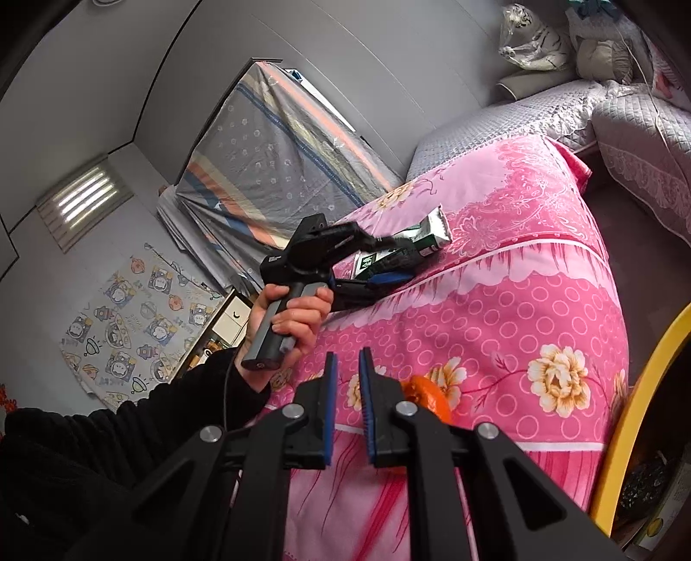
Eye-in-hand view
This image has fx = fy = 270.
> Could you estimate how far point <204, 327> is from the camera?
Roughly 97.6 in from the viewpoint.
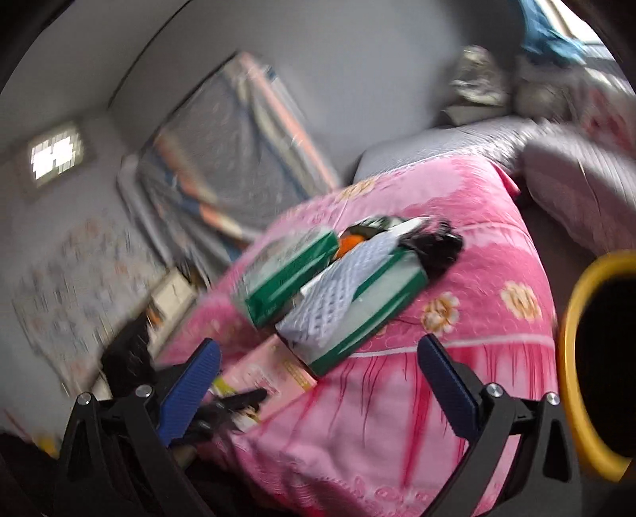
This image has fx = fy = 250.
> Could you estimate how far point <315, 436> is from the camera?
Roughly 7.3 in from the viewpoint.
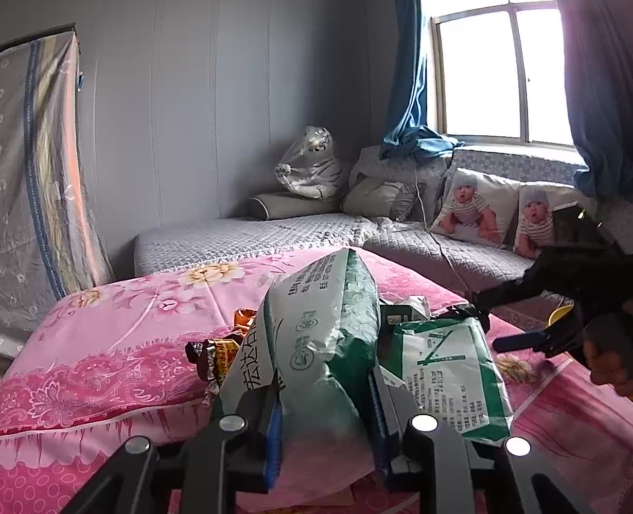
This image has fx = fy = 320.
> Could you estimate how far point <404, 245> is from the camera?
Roughly 49.9 in from the viewpoint.
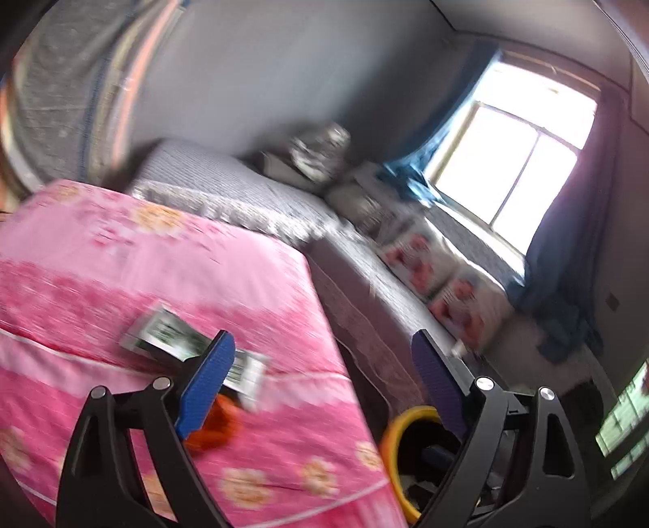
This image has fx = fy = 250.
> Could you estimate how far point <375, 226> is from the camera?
Roughly 67.2 in from the viewpoint.
